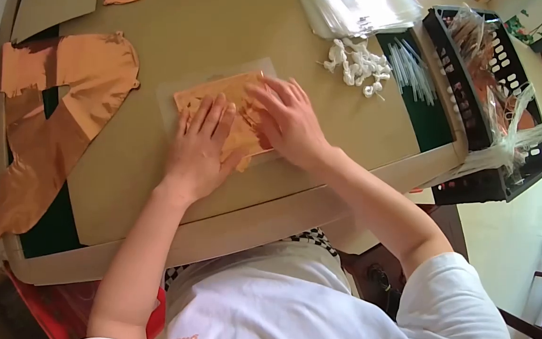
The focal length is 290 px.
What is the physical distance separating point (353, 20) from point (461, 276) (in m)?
0.451

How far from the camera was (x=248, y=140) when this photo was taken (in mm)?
443

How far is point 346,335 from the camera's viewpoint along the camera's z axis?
249mm

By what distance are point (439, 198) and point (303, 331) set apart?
23.63 inches

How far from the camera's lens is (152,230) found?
32.9 centimetres

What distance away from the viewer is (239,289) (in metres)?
0.373

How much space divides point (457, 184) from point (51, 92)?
903 mm

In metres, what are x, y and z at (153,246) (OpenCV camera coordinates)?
(-0.144, 0.095, 0.329)

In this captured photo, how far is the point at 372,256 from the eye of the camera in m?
0.828

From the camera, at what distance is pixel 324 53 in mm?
469

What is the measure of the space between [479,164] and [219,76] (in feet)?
1.812

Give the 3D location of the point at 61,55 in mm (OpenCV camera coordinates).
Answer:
(-376, -208, 397)

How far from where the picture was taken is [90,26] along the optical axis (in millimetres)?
410

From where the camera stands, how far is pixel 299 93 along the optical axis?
1.330 ft

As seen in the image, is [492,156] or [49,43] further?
[492,156]

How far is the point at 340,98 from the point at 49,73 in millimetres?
528

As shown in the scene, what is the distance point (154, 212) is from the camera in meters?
0.345

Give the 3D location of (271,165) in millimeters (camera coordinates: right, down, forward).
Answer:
(0, -6, 434)

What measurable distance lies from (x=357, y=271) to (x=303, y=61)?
0.630 m
